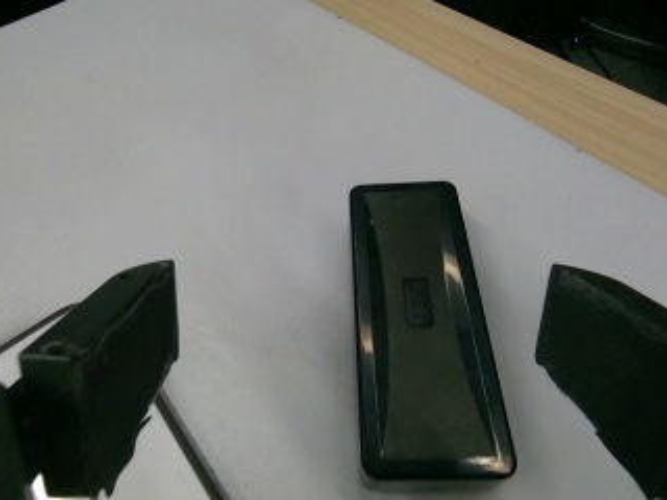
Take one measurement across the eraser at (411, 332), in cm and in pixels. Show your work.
Real size ≈ 4.8 cm
Opposite edges: (357, 335), (486, 329)
Size in the image = sqrt((486 - 357)^2 + (335 - 329)^2) = 129 px
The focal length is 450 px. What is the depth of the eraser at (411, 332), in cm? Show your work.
Distance = focal length * real size / size in the image = 450 * 4.8 / 129 = 16.7 cm
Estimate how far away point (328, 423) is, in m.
0.180
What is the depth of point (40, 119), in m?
0.310
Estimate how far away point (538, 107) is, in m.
0.309
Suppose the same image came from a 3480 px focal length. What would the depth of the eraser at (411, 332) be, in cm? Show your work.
Distance = focal length * real size / size in the image = 3480 * 4.8 / 129 = 129.5 cm
